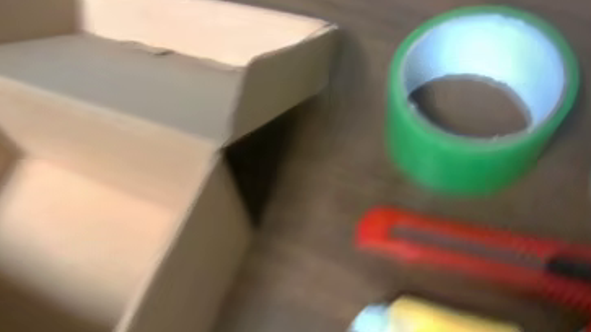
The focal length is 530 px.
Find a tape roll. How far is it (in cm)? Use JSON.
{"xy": [487, 43], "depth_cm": 28.3}
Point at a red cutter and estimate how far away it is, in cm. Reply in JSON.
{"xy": [585, 277], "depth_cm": 25.9}
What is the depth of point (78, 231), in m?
0.347
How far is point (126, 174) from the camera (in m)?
0.315
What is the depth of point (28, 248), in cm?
35.2
